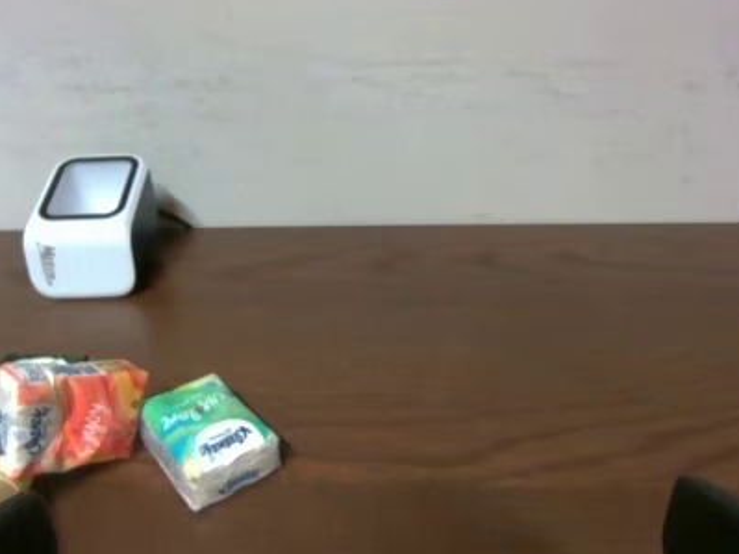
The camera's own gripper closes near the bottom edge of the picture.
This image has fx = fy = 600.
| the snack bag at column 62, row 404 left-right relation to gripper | left |
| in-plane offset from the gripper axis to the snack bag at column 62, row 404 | 14.7 cm left, 9.5 cm down |
